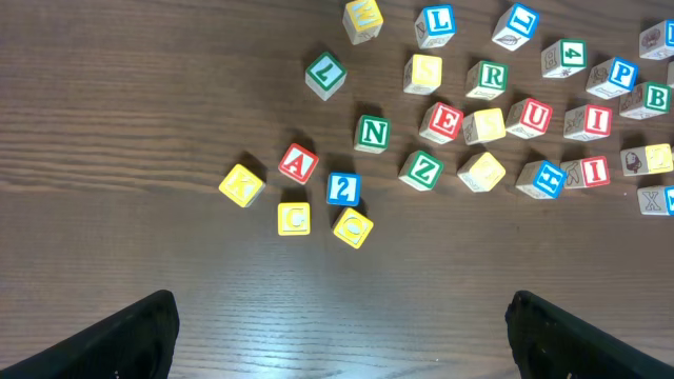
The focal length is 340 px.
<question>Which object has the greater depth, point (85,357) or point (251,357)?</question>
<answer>point (251,357)</answer>
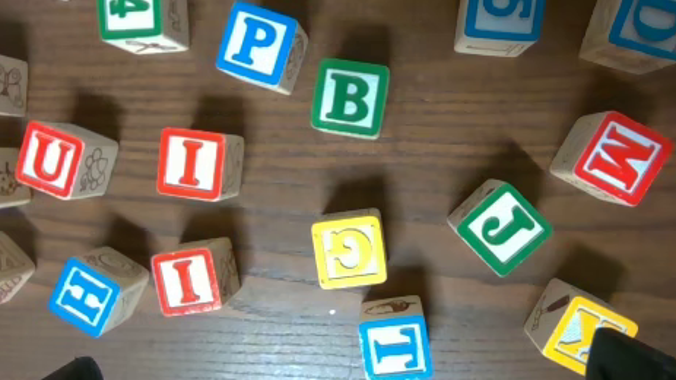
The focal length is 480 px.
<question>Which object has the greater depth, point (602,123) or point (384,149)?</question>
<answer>point (384,149)</answer>
